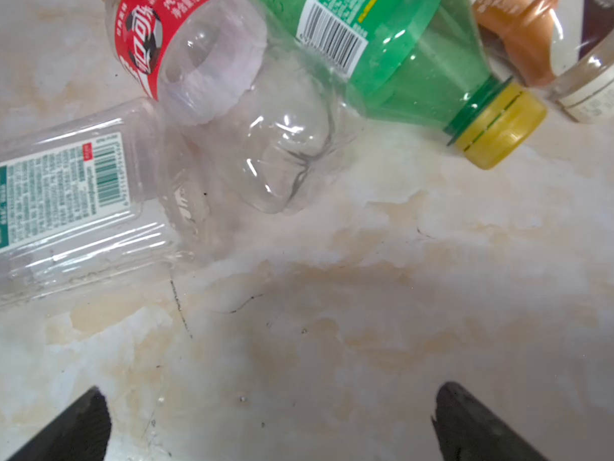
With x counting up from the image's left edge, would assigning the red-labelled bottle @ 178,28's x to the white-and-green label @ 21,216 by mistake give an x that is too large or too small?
too large
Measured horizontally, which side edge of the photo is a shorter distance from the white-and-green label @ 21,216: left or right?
left
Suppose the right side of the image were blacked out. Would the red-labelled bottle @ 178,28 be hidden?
no
